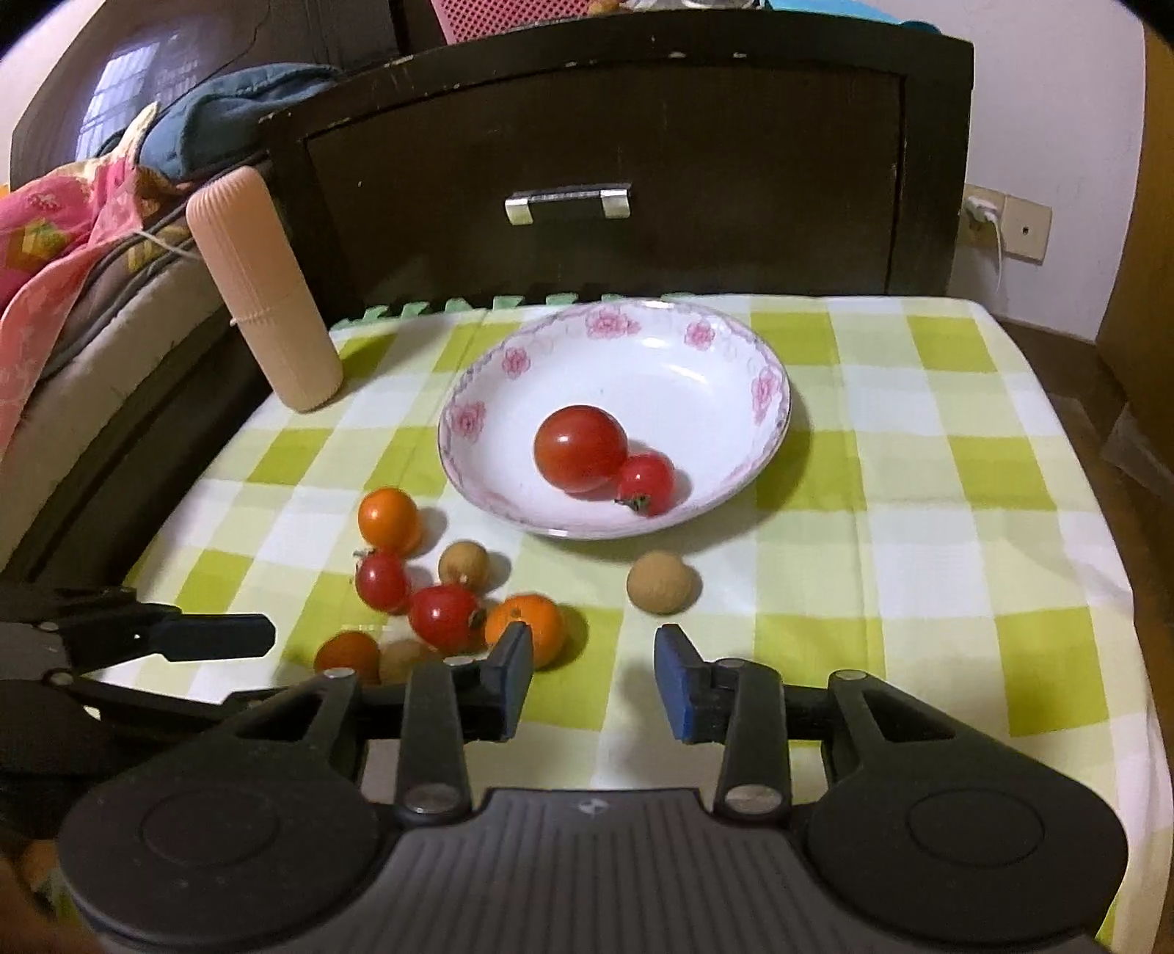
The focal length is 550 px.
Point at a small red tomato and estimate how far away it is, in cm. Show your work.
Pixel: (646, 481)
Edges: (617, 482), (674, 484)
Span in pixels = √((674 − 617)² + (484 − 482)²) = 57 px
Physical span ≈ 2.5 cm
Depth = focal length × physical span ÷ span in pixels = 550 × 2.5 ÷ 57 = 24.1 cm
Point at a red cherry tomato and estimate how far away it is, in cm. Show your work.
Pixel: (580, 445)
Edges: (540, 427), (618, 470)
Span in pixels = √((618 − 540)² + (470 − 427)²) = 89 px
Physical span ≈ 4.0 cm
Depth = focal length × physical span ÷ span in pixels = 550 × 4.0 ÷ 89 = 24.7 cm
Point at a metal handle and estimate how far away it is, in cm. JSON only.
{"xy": [572, 203], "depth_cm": 33.0}
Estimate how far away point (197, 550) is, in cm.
29.3
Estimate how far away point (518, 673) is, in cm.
11.4
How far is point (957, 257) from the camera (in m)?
0.589
